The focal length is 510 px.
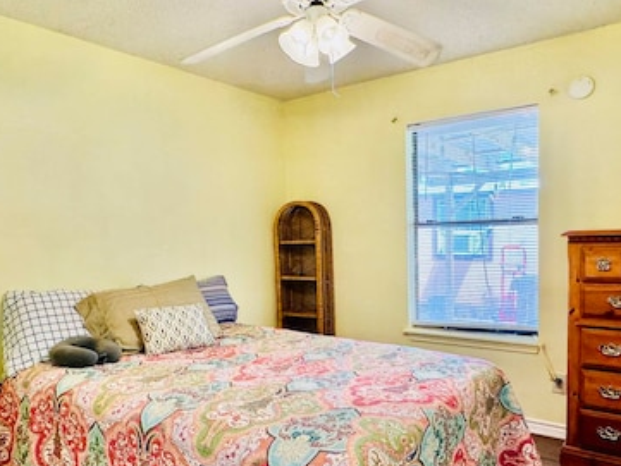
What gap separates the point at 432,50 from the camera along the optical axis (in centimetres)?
240

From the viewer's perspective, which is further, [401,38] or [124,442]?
[401,38]

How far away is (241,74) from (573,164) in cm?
219

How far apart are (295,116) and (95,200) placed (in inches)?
73.5

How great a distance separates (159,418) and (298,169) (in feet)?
9.22

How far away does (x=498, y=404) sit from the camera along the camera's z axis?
2.18m

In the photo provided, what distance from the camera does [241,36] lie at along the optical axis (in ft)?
7.08

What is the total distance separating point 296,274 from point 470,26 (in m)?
2.18

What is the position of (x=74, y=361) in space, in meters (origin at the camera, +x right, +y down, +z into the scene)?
(-1.05, 0.58, 2.22)

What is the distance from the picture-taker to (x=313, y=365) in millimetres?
2243

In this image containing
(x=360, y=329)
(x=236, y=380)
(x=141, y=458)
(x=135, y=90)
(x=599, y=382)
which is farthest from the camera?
(x=360, y=329)

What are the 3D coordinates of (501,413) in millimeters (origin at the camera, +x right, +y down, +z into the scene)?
(841, 802, 2203)

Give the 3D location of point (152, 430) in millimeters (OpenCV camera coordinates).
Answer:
(-531, 666, 1660)

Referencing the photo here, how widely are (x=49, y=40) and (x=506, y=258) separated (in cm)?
294

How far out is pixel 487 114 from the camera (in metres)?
3.32

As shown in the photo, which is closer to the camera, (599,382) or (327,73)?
(599,382)

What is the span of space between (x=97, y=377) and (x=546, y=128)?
280 centimetres

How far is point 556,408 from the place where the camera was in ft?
10.0

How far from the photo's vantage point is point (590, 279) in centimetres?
258

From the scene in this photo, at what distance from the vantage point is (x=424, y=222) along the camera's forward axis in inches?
144

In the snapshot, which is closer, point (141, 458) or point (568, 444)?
point (141, 458)

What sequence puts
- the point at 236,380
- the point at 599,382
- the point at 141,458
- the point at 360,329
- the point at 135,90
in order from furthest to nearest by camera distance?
the point at 360,329
the point at 135,90
the point at 599,382
the point at 236,380
the point at 141,458

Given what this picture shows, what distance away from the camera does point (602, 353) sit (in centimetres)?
254
